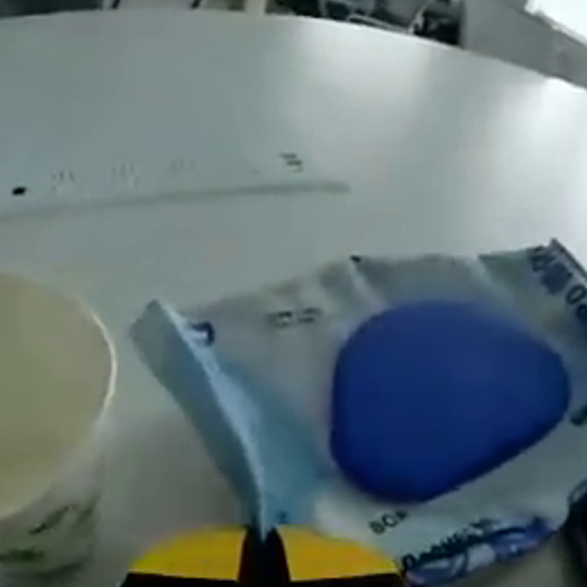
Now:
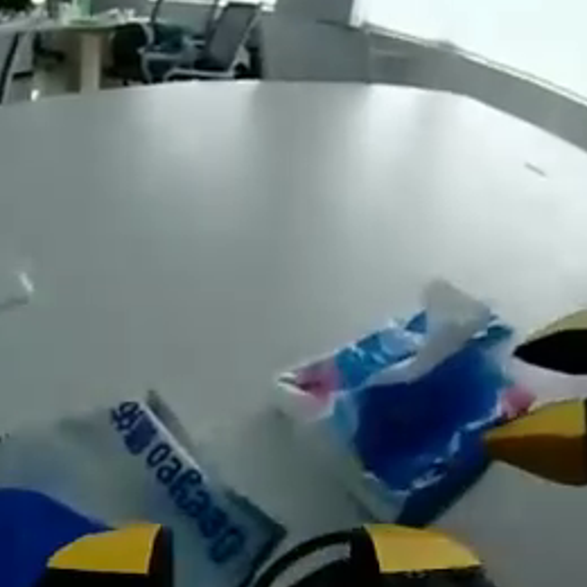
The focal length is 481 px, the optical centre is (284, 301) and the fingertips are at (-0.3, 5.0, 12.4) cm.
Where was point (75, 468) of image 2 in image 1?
[499, 300]
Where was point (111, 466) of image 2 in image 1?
[534, 299]
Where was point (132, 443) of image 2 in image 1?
[548, 283]
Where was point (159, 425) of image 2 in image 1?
[573, 270]
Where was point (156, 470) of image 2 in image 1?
[575, 308]
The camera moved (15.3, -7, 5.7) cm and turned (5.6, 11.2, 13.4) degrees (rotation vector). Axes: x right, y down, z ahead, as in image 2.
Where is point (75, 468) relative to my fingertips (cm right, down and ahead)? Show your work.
In image 1: (499, 300)
Lens distortion: too large to triangulate
Depth ~ 19.1 cm
Right of the camera ~ -9.3 cm
Down from the camera ~ 7.5 cm
Offset = (right, down, depth) - fingertips = (-9.3, 7.5, 19.1) - (-0.3, 5.0, 12.4) = (-9.0, 2.5, 6.7) cm
Is that point where the fingertips would close? no
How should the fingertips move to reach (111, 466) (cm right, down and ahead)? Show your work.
In image 1: (534, 299)
Lens distortion: too large to triangulate
Depth ~ 19.5 cm
Right of the camera ~ -7.7 cm
Down from the camera ~ 7.3 cm
Offset = (right, down, depth) - fingertips = (-7.7, 7.3, 19.5) - (-0.3, 5.0, 12.4) = (-7.4, 2.3, 7.1) cm
Is that point where the fingertips would close? no
